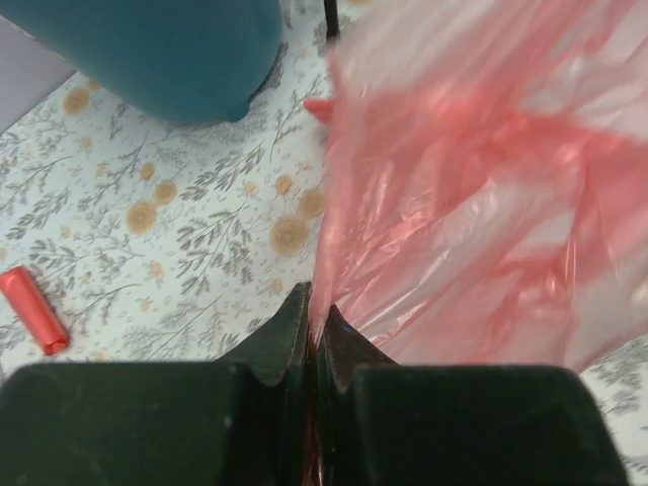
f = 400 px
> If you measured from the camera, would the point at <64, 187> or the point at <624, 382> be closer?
Looks like the point at <624, 382>.
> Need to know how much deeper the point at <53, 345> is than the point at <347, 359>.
Close to 13.8 inches.
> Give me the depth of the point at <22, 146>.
Close to 20.7 inches.
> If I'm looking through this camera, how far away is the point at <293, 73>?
Roughly 17.5 inches.
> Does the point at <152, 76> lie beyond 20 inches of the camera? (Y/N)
N.
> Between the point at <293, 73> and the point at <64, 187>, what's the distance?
Around 12.6 inches.
